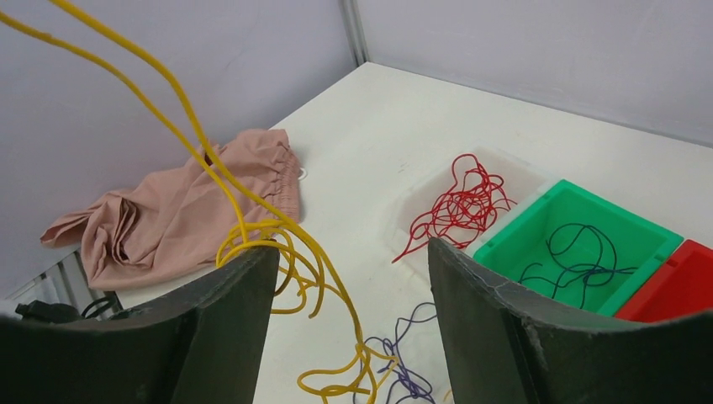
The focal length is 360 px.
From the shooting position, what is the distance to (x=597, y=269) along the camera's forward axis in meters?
0.394

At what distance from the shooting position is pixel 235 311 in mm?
98

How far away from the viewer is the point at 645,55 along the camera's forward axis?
19.42 inches

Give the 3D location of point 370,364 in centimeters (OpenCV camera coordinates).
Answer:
(1.7, 17.6, 39.5)

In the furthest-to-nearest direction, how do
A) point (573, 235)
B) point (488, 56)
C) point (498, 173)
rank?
point (488, 56) > point (498, 173) > point (573, 235)

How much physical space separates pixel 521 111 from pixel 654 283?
1.281ft

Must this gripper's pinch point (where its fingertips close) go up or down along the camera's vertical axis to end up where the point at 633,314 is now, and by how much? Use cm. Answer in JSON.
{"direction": "down", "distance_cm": 7.3}

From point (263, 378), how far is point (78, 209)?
47.7 centimetres

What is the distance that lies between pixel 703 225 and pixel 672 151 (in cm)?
12.8

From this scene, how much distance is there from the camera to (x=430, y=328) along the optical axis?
407 mm

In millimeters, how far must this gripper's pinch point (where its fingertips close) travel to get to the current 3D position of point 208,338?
77

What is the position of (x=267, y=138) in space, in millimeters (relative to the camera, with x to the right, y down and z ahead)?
(-151, -112, 630)

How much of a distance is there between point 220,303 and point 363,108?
27.60 inches

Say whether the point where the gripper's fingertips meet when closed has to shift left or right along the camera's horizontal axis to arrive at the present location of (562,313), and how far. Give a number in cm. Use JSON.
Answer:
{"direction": "right", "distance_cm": 4.3}

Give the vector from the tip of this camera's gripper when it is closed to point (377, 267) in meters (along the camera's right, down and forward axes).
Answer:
(0.032, 0.068, 0.330)

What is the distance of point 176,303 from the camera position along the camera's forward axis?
0.266 ft

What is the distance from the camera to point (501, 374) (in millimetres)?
76

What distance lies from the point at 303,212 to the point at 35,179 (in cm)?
43.0

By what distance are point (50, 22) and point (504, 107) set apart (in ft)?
2.343

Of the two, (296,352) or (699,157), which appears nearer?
(296,352)

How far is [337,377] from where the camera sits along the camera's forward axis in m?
0.395

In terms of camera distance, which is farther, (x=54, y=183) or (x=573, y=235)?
(x=54, y=183)

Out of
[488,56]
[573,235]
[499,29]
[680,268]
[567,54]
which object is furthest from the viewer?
[488,56]

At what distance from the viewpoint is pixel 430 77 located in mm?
769

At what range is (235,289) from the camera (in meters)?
0.097

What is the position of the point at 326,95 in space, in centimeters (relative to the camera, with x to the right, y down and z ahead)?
(-6.3, -24.3, 82.2)

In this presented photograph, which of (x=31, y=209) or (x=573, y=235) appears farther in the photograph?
(x=31, y=209)
